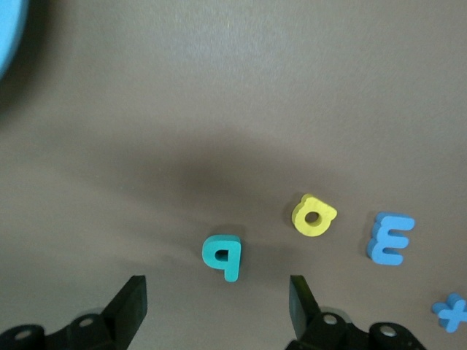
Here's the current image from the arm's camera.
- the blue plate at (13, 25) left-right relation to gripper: Left
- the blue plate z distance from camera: 124 mm
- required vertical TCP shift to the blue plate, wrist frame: 133 mm up
